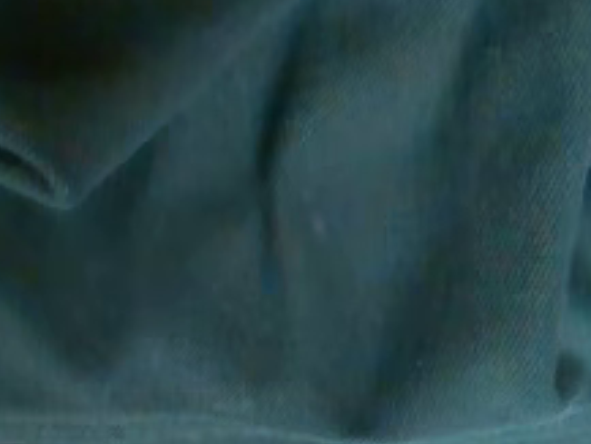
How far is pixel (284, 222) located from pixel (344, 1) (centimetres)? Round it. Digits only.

4

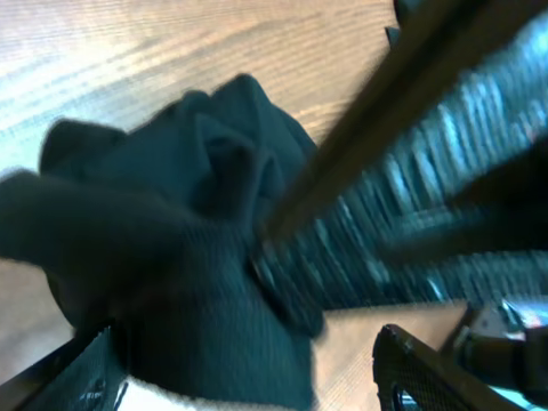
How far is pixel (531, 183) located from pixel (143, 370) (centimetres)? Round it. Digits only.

9

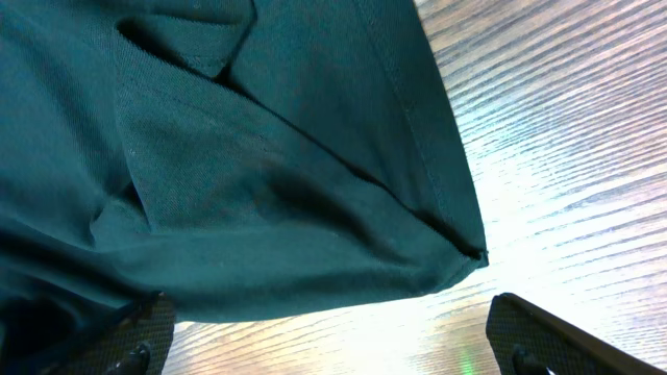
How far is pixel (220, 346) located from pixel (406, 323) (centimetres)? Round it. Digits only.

18

